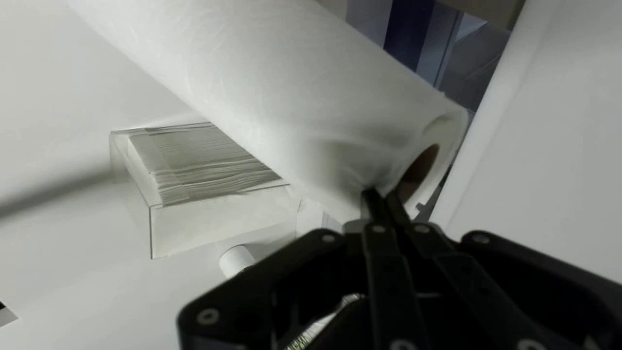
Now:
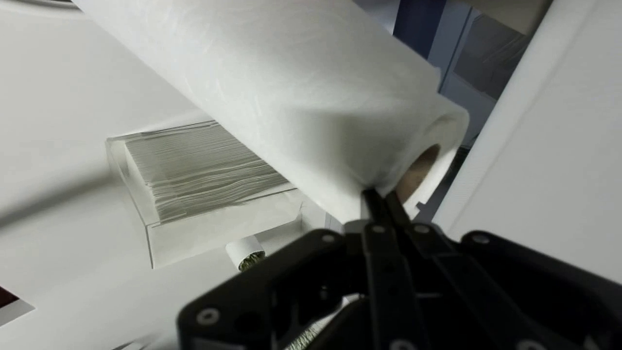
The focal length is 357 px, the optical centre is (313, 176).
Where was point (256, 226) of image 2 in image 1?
[255, 222]
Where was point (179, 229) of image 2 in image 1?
[182, 214]
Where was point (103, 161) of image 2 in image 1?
[105, 154]
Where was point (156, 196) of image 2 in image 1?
[159, 183]
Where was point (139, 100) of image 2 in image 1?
[146, 94]
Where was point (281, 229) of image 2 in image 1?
[275, 245]
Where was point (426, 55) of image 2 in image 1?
[415, 66]
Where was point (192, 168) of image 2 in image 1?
[194, 161]
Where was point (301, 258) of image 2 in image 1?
on the gripper
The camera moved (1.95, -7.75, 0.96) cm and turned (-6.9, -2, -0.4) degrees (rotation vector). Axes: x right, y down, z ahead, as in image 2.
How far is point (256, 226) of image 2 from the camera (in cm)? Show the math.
In image 1: (255, 222)
Lens distortion: small
Corrected for the turn = (255, 222) rotated by (6.9, 2, 0.4) degrees = (268, 178)
Parallax in y = 178 - 226 = -48 px
Pixels from centre = 178 - 176 = 2 px
Depth = (focal length * move down - pixels from centre * move ahead) / parallax = (357 * (-7.75) - 2 * 0.96) / (-48) = (-2766.75 - 1.92) / (-48) = -2768.67 / (-48) = 57.7 cm
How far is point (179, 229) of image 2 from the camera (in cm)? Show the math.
In image 1: (182, 214)
Lens distortion: small
Corrected for the turn = (182, 214) rotated by (6.9, 2, 0.4) degrees = (197, 170)
Parallax in y = 170 - 229 = -59 px
Pixels from centre = 170 - 176 = -6 px
Depth = (focal length * move down - pixels from centre * move ahead) / parallax = (357 * (-7.75) - (-6) * 0.96) / (-59) = (-2766.75 - (-5.76)) / (-59) = -2760.99 / (-59) = 46.8 cm
